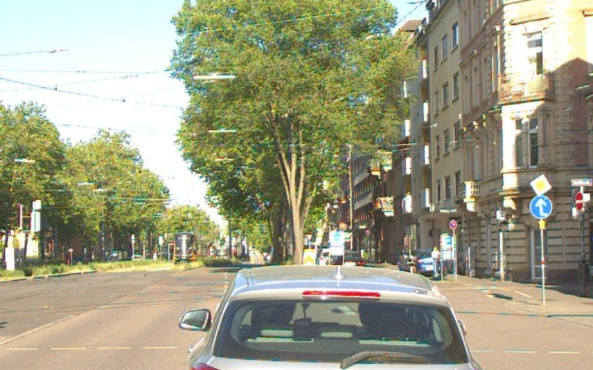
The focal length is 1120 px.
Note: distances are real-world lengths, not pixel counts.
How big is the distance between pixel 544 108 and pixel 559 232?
5.24m

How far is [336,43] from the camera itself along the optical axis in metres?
64.2

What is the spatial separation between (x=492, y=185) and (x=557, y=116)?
21.0 ft

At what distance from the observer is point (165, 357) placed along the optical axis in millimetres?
15386

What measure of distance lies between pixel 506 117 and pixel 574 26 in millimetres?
4798

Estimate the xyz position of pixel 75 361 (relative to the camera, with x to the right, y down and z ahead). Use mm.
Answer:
(-2984, 2263, 14982)

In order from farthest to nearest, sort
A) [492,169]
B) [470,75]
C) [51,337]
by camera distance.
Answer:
[470,75]
[492,169]
[51,337]

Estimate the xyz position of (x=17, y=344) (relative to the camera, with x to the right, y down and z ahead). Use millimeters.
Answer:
(-4475, 2435, 17889)

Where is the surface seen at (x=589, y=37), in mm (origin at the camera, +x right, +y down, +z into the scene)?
(12938, -6228, 49762)

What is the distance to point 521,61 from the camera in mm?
51184

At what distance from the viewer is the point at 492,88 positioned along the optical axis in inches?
2166

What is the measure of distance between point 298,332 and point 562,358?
10.7 m

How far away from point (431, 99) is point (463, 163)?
1230cm

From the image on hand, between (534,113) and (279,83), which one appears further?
(279,83)

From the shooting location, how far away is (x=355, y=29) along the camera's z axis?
68.0m

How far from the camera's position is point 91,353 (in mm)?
16035

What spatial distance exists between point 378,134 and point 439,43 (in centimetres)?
983

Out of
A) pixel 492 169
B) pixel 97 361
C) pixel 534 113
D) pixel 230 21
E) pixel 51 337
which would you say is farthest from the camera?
pixel 230 21

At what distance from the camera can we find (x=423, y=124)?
257 ft

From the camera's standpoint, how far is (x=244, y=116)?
6321 cm

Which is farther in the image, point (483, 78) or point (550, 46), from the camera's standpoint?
point (483, 78)

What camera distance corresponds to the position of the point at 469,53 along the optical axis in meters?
62.0
